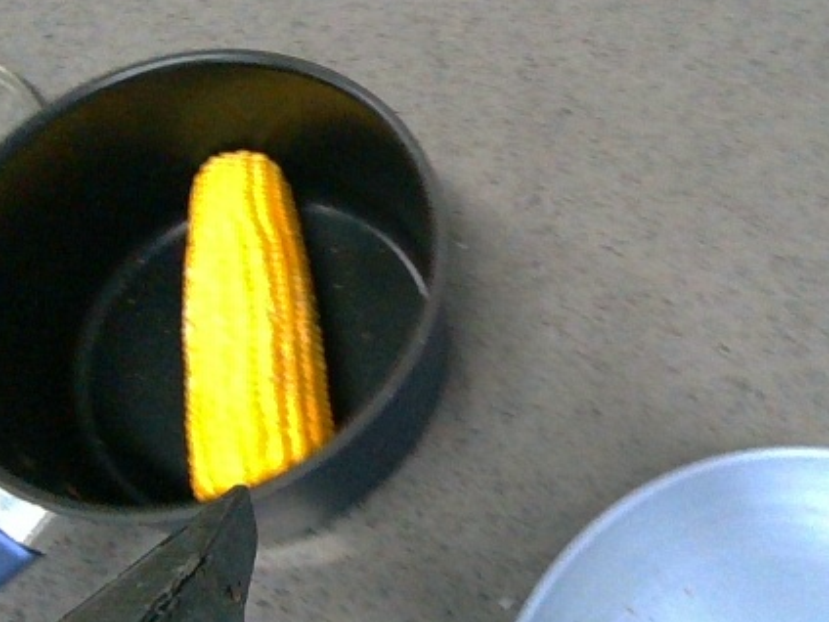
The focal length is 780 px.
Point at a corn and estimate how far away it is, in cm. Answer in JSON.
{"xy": [255, 376], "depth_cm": 27.4}
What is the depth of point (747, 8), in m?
0.414
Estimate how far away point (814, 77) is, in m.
0.392
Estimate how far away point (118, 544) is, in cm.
29.9
